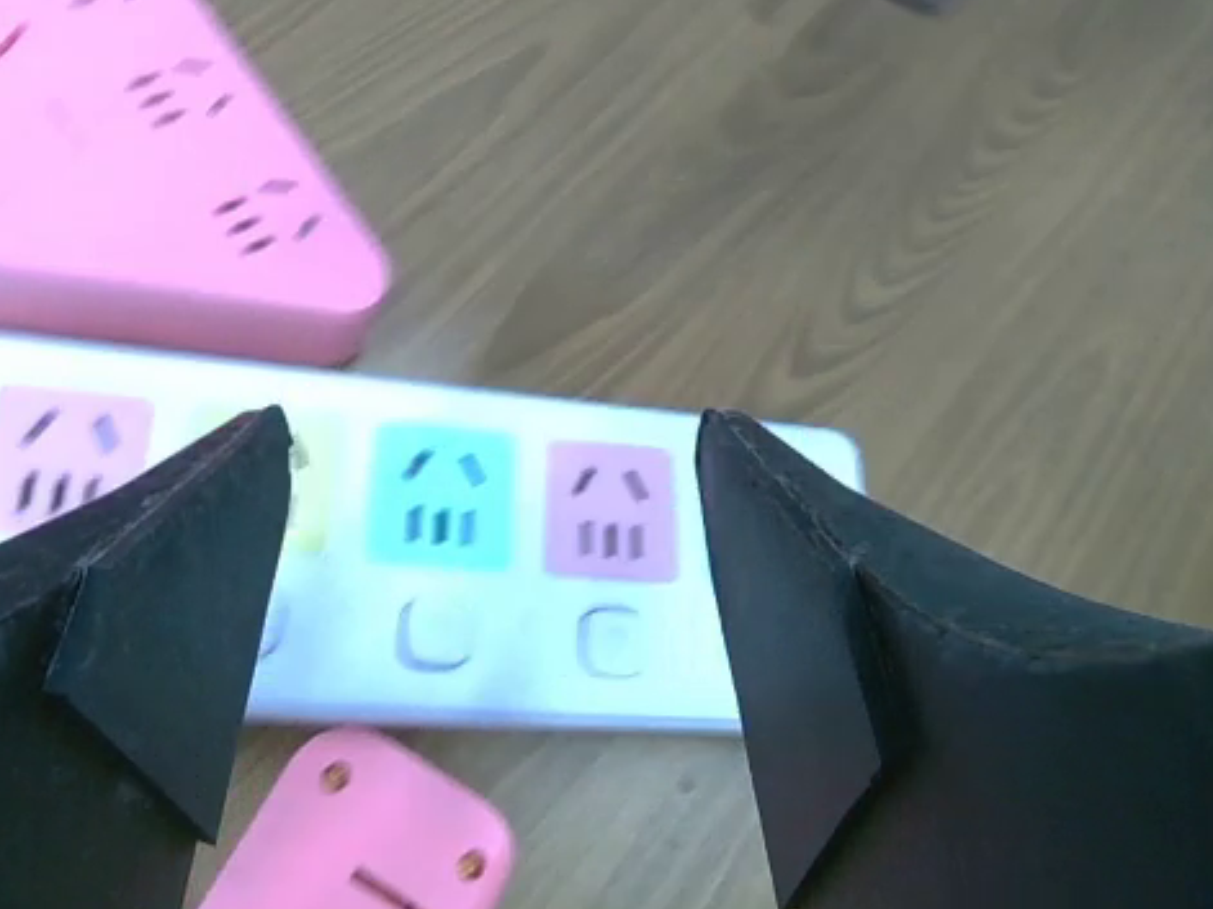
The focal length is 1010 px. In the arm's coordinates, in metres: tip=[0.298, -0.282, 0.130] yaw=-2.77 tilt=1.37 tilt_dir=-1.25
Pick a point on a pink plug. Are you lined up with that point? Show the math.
Pink plug: pixel (361, 833)
Spot straight below the gripper: (401, 566)
Offset right in the picture ≈ -0.004 m
Offset up in the picture ≈ -0.054 m
Picture right, in the arm's axes = (cos(yaw), sin(yaw)) = (cos(-2.77), sin(-2.77)) = (-0.932, -0.363)
Picture up, in the arm's axes = (-sin(yaw), cos(yaw)) = (0.363, -0.932)
Move = offset right * picture right + offset up * picture up = -0.004 * (-0.932, -0.363) + (-0.054) * (0.363, -0.932) = (-0.016, 0.052) m
New position = tip + move = (0.298, -0.282) + (-0.016, 0.052) = (0.282, -0.230) m
Length of the move = sqrt((-0.016)^2 + 0.052^2) = 0.054 m
Lined up (within 0.02 m)? 0.054 >= 0.02, so no
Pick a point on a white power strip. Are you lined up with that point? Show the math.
White power strip: pixel (493, 562)
Spot straight below the gripper: (401, 566)
Offset right in the picture ≈ 0.021 m
Offset up in the picture ≈ 0.001 m
Picture right, in the arm's axes = (cos(yaw), sin(yaw)) = (cos(-2.77), sin(-2.77)) = (-0.932, -0.363)
Picture up, in the arm's axes = (-sin(yaw), cos(yaw)) = (0.363, -0.932)
Move = offset right * picture right + offset up * picture up = 0.021 * (-0.932, -0.363) + 0.001 * (0.363, -0.932) = (-0.019, -0.009) m
New position = tip + move = (0.298, -0.282) + (-0.019, -0.009) = (0.279, -0.291) m
Length of the move = sqrt((-0.019)^2 + (-0.009)^2) = 0.021 m
Lined up (within 0.02 m)? 0.021 >= 0.02, so no
